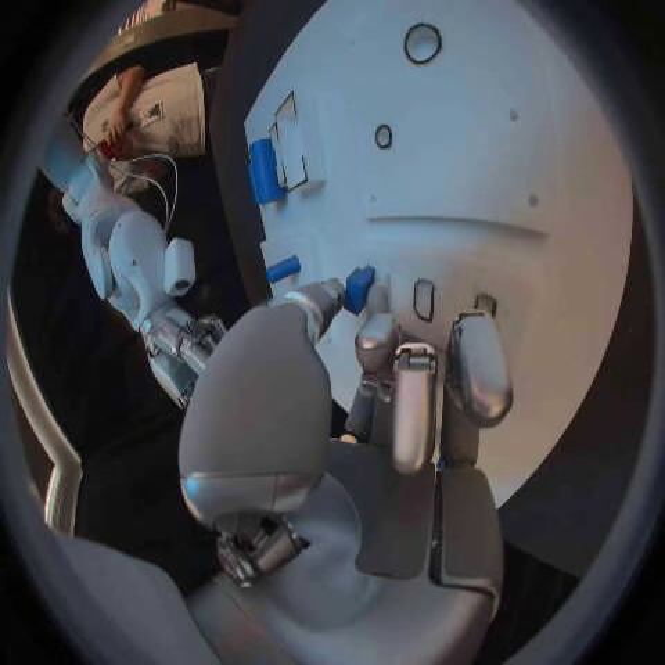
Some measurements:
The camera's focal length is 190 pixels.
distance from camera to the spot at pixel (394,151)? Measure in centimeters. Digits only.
8.5
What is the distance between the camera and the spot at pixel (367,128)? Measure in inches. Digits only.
3.5
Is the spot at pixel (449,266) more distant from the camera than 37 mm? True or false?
True.
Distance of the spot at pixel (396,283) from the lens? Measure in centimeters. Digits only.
12.3
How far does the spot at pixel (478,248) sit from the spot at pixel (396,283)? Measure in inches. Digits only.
2.3
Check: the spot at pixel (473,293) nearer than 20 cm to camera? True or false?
True.
